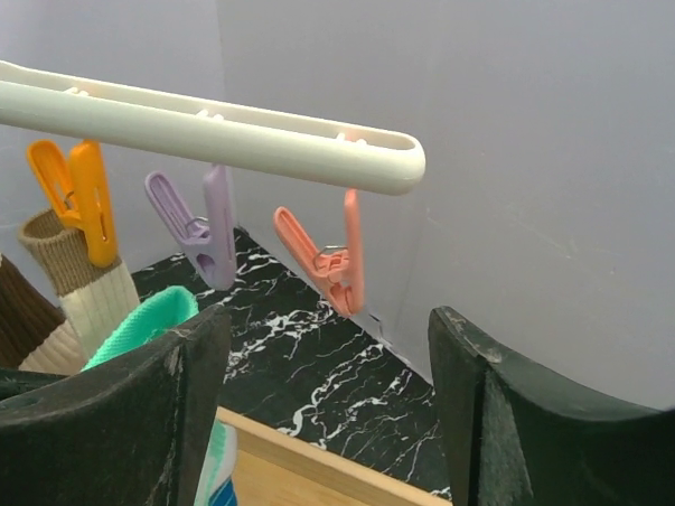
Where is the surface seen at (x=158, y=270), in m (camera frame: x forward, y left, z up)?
(0.818, 0.299, -0.029)

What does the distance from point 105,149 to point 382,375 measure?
1.680 feet

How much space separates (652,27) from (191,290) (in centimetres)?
67.9

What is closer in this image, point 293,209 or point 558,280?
point 558,280

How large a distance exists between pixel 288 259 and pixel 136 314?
624 millimetres

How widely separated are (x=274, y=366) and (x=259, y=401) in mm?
58

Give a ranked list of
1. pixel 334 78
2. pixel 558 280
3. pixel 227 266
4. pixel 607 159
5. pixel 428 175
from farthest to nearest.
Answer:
1. pixel 334 78
2. pixel 428 175
3. pixel 558 280
4. pixel 607 159
5. pixel 227 266

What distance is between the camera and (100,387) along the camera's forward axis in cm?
8.2

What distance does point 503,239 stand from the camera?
505 millimetres

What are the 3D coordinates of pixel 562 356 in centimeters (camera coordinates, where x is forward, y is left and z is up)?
(50.0, -23.7, -10.9)

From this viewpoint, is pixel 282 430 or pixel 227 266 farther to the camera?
pixel 282 430

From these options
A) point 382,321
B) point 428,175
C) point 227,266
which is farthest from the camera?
point 382,321

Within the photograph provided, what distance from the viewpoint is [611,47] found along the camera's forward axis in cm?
36.8

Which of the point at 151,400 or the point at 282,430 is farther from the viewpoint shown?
the point at 282,430

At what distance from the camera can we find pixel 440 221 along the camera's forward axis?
560mm

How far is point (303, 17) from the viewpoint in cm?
59.7

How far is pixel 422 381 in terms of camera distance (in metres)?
0.673

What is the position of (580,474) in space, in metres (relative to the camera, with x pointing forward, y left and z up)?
(0.054, -0.028, -0.025)

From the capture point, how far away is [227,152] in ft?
0.590

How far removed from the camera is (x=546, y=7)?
0.392 metres

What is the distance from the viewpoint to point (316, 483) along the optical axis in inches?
21.54

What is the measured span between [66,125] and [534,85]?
378mm

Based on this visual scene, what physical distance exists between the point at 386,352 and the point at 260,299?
21.9cm
